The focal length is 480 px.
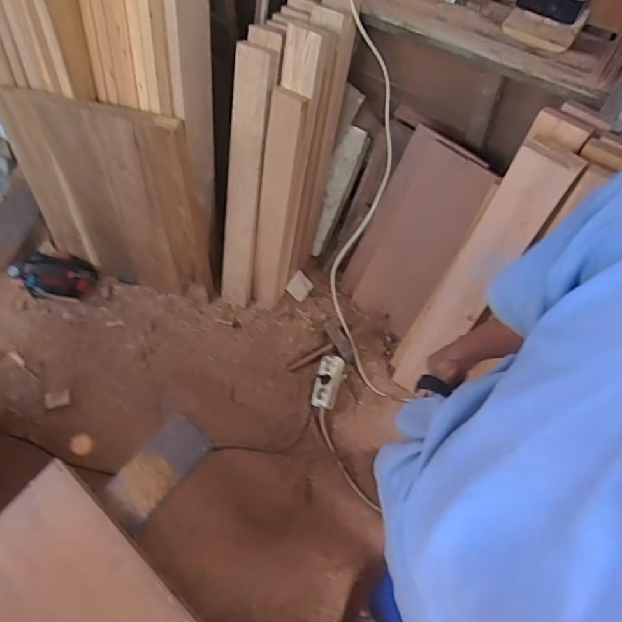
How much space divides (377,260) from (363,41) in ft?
1.92

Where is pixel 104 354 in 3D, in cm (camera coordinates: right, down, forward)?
(-67.6, 14.1, 156.8)

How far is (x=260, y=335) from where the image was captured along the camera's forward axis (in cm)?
155.8

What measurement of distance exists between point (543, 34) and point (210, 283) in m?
1.09

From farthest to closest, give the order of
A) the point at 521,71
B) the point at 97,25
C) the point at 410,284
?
the point at 410,284 > the point at 97,25 > the point at 521,71

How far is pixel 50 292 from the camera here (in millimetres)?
1608

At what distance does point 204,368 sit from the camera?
1506mm

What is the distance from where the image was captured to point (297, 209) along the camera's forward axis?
150.9 centimetres

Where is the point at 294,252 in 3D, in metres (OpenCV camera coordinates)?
(-0.058, -0.200, 1.642)

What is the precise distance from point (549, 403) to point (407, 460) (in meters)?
0.32

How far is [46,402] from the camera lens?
152.6 cm

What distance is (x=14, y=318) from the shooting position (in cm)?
164.4

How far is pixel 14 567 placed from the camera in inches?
27.55

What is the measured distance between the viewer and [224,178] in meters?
1.41

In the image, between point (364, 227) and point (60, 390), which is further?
point (60, 390)

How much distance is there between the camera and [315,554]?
1.29 m

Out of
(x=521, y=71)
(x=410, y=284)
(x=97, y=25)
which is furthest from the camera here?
(x=410, y=284)

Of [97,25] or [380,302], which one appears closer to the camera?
[97,25]

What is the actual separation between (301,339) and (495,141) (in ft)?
2.62

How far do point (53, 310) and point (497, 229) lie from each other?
4.740ft

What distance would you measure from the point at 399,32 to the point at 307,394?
996 millimetres

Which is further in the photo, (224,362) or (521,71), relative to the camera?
(224,362)

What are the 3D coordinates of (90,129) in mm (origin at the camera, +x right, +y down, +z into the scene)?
(-579, -479, 1262)
